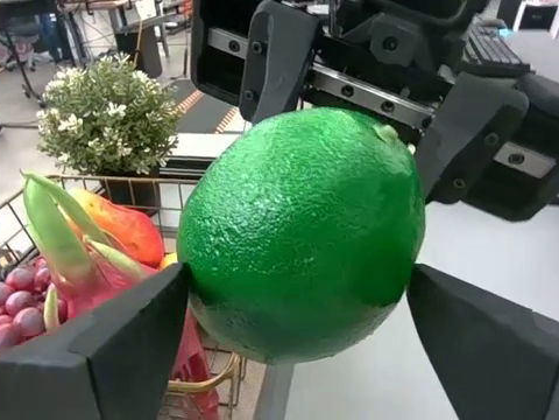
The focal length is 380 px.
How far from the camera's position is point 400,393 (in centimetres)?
32.1

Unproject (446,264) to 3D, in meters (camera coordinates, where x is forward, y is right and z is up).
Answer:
(0.446, 0.195, -0.063)

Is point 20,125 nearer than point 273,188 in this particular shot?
No

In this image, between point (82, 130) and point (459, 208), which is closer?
point (82, 130)

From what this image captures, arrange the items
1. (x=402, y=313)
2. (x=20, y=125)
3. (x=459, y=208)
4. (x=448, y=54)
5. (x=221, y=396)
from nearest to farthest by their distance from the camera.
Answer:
(x=448, y=54), (x=221, y=396), (x=402, y=313), (x=459, y=208), (x=20, y=125)

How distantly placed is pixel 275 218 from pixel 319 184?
1.3 centimetres

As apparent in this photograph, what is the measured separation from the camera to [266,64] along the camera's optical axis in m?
0.166

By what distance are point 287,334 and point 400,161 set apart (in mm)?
53

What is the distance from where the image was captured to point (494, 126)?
147mm

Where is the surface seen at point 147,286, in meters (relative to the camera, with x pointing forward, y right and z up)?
(0.086, -0.031, -0.018)

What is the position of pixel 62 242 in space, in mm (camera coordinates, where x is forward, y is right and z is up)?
(223, -132, -19)

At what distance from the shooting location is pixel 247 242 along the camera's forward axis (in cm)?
9.2

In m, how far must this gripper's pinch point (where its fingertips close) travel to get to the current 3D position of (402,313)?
0.318

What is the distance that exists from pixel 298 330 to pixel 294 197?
34 millimetres

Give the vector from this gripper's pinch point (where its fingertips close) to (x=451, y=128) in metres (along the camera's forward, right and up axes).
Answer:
(0.036, 0.059, 0.051)

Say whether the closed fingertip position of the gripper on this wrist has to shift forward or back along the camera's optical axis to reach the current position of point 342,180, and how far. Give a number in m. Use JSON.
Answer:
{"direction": "back", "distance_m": 0.019}

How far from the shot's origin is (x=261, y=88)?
0.171 meters

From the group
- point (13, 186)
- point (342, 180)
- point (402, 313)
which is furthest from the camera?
point (13, 186)

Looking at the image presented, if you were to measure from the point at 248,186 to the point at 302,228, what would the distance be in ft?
0.056

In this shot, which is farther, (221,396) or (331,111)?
(221,396)

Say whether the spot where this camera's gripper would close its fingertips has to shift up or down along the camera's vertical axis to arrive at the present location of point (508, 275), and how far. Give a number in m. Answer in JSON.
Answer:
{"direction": "down", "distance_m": 0.053}

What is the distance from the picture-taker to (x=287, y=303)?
0.092 meters

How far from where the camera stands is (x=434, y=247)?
18.47 inches

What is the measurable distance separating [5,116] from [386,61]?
13.826ft

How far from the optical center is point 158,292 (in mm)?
83

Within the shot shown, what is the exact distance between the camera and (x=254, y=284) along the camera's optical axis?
0.092m

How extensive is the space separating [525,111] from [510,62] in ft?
2.659
